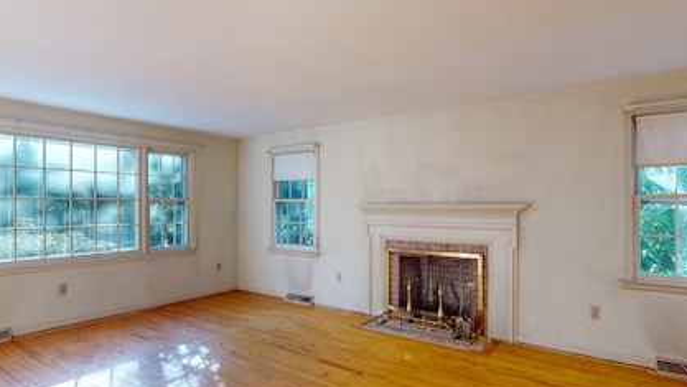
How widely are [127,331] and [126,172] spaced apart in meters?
2.00

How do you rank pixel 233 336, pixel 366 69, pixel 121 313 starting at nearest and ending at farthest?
pixel 366 69
pixel 233 336
pixel 121 313

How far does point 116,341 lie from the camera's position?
4057 mm

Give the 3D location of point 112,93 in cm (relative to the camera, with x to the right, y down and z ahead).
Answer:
(-214, -93, 390)

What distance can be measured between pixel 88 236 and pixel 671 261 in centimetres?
592

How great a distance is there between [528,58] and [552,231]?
5.57 ft

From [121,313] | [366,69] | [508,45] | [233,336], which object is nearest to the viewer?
[508,45]

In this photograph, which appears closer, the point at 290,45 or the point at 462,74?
the point at 290,45

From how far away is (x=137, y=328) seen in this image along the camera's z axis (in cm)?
449

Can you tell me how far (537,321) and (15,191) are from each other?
542 cm

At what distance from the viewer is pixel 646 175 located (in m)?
3.43

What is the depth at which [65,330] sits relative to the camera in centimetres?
444

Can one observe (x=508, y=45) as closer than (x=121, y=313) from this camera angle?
Yes

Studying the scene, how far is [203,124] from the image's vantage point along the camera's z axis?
5342 millimetres

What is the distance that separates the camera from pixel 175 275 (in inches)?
222

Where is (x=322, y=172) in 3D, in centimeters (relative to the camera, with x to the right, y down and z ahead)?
(-28, -28, 550)

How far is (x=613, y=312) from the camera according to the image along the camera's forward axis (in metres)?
3.47

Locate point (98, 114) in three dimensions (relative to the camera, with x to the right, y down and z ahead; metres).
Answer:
(-2.83, -0.91, 4.84)

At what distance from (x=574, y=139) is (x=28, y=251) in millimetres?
5578

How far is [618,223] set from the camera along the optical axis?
3.48 m

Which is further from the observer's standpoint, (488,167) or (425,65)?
(488,167)

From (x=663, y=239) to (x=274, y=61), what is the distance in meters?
3.47

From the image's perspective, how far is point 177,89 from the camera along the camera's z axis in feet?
12.4
